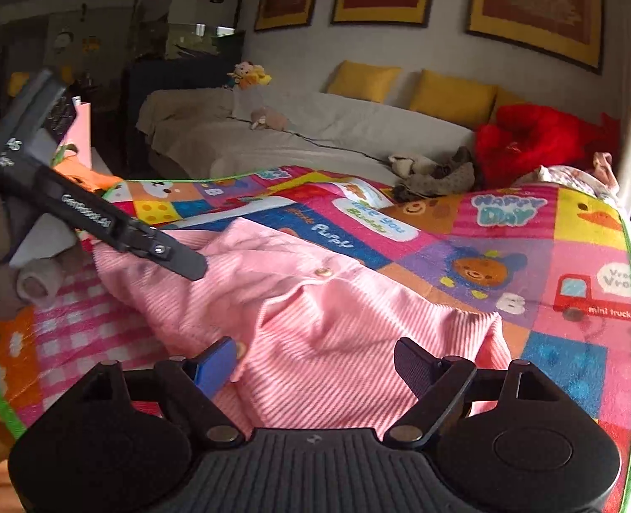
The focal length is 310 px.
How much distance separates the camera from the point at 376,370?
0.191 meters

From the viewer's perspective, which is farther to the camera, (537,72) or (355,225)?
(537,72)

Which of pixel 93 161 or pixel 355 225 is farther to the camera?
pixel 93 161

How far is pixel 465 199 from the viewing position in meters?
0.564

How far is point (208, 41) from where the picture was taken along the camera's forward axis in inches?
87.97

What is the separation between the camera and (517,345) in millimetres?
264

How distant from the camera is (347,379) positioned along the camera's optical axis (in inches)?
7.34

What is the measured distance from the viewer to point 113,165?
2091 mm

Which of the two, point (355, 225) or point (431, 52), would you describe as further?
point (431, 52)

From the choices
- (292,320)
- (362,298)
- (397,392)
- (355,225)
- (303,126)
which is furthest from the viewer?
(303,126)

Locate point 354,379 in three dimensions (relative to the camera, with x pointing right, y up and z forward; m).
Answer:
(0.025, -0.078, 0.186)

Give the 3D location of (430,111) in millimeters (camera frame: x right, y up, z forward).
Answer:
(544, 694, 1300)

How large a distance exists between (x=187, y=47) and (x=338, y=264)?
291.5 centimetres

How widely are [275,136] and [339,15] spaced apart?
3.335 ft

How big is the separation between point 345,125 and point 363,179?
715 millimetres

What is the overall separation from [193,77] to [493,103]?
7.085ft

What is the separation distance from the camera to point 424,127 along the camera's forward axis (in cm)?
125.5

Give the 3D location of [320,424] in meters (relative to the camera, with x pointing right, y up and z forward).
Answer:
(0.003, -0.097, 0.162)

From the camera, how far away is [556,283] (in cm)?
32.3

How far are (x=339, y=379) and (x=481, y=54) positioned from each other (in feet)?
5.330

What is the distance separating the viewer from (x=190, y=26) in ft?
6.826

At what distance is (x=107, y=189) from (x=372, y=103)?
4.198ft

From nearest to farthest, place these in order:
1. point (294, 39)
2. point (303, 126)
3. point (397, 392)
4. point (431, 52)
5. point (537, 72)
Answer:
point (397, 392) < point (537, 72) < point (431, 52) < point (303, 126) < point (294, 39)
